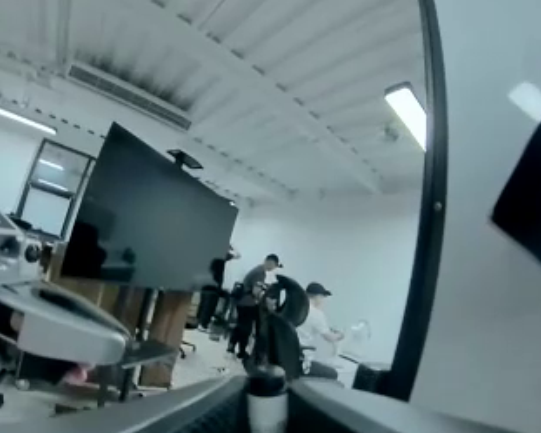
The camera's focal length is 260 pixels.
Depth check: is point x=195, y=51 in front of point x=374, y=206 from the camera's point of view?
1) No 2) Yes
2) Yes
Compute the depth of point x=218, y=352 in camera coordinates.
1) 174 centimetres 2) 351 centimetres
2) 351 centimetres
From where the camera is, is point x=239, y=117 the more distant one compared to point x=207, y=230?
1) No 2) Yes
2) Yes
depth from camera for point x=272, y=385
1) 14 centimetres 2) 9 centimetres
2) 9 centimetres
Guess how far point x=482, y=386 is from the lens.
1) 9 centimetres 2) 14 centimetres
1) 9 centimetres
